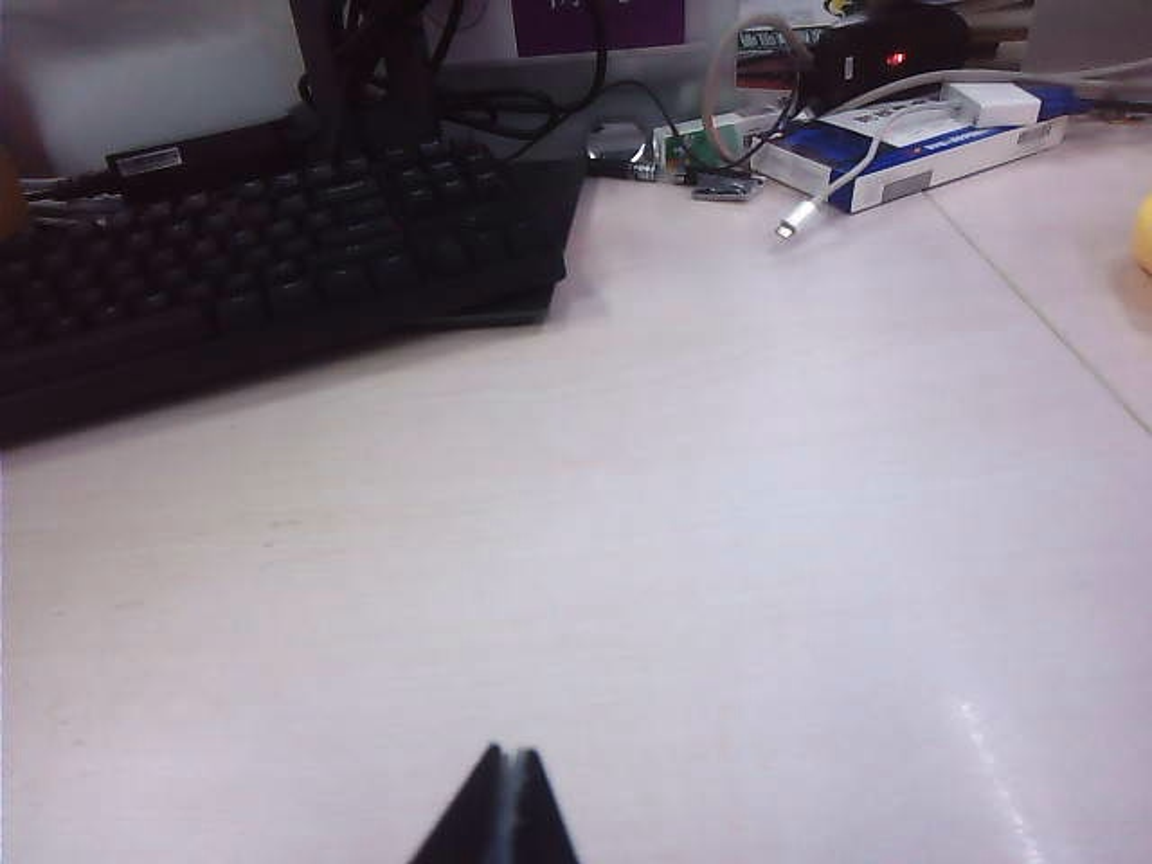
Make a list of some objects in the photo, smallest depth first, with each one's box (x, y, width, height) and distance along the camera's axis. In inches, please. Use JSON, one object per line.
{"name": "black keyboard", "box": [0, 142, 578, 301], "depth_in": 14.9}
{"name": "white charging cable", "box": [776, 101, 187, 138], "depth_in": 18.0}
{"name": "orange round object", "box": [0, 148, 29, 91], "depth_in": 18.6}
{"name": "blue and white box", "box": [754, 99, 315, 113], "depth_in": 19.7}
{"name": "white power adapter", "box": [941, 83, 101, 45], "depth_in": 20.3}
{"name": "black cable", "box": [439, 90, 124, 50], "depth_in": 21.5}
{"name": "black cable", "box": [25, 169, 94, 33], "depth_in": 21.6}
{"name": "black cable", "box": [461, 0, 147, 158], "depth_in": 21.6}
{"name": "white charging cable", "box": [833, 58, 319, 55], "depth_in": 21.9}
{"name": "black electronic device", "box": [803, 2, 167, 110], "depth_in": 22.2}

